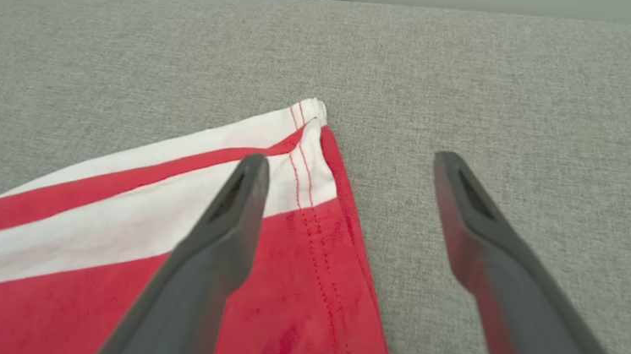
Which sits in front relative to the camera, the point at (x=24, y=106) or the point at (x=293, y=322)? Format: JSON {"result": "point at (x=293, y=322)"}
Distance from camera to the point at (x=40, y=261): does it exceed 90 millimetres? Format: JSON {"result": true}
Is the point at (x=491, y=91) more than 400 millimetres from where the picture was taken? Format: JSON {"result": false}
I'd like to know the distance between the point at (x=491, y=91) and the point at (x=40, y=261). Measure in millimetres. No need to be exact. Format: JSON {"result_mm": 223}
